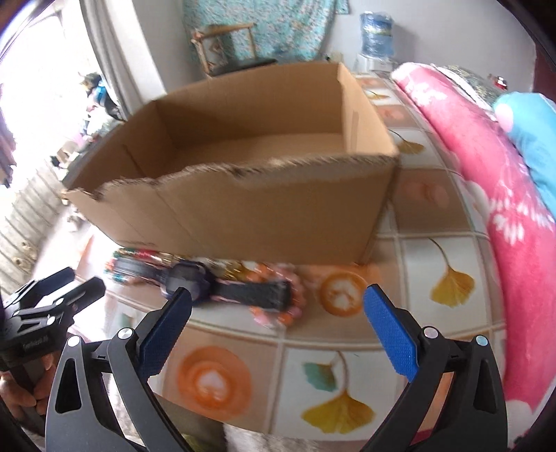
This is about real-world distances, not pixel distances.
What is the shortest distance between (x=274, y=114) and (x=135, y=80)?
65.29 inches

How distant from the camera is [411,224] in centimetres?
18.0

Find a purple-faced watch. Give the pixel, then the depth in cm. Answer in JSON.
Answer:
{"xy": [188, 282], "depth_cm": 17.3}

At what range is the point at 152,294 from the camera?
18.6cm

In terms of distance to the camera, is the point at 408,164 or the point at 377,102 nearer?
the point at 408,164

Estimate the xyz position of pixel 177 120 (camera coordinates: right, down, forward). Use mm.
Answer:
(-169, -187, 303)

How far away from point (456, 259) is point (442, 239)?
0.03 metres

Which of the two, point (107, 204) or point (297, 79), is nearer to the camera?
point (107, 204)

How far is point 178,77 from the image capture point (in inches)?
49.67

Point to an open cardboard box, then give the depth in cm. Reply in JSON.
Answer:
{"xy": [243, 209], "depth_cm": 12.5}

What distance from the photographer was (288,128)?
0.30 metres

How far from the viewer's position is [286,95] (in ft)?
0.86

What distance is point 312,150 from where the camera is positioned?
0.885 ft

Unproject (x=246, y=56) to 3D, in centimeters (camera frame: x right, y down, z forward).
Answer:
(-25.1, -148.1, 136.6)

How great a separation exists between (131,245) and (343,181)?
0.24 metres

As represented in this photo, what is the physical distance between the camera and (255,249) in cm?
16.9

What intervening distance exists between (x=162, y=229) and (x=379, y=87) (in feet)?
1.71

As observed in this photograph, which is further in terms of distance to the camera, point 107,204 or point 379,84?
point 379,84

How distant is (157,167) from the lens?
29.7 cm
